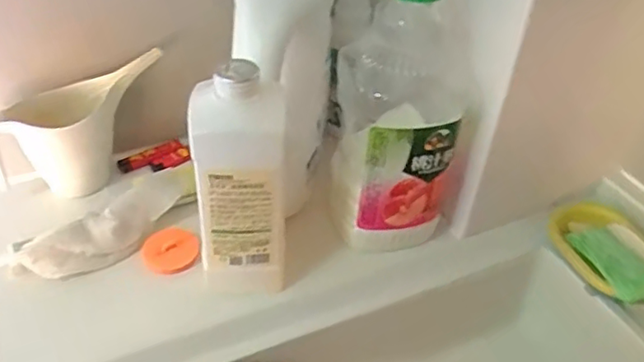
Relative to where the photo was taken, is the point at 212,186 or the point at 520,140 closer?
the point at 212,186

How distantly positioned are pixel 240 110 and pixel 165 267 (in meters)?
0.218

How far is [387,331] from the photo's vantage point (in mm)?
636

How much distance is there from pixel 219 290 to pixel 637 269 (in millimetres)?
431

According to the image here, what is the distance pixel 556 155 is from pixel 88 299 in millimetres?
508

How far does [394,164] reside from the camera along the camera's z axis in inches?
22.22

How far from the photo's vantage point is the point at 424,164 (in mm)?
573

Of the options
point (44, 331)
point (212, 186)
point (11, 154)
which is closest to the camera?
point (212, 186)

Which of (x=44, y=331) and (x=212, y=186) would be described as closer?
(x=212, y=186)

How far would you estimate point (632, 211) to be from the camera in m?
0.674

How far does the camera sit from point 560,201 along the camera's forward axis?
68.7 cm

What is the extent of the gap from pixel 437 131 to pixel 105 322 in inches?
14.71

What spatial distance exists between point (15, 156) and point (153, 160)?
0.496 ft

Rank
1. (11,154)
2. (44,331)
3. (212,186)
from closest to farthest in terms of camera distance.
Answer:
(212,186), (44,331), (11,154)

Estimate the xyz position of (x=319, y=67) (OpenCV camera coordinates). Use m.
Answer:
(-0.002, -0.117, 0.617)

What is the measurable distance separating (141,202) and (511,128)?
0.387 metres

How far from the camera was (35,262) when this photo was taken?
586 millimetres

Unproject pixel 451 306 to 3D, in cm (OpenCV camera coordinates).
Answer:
(14.0, 13.6, 65.3)

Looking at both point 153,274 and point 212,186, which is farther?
point 153,274

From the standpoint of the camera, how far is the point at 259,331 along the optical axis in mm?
577

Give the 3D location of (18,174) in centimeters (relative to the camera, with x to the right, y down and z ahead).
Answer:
(-34.2, -0.7, 68.0)

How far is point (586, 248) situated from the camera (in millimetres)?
662

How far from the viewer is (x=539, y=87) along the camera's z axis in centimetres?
58.6
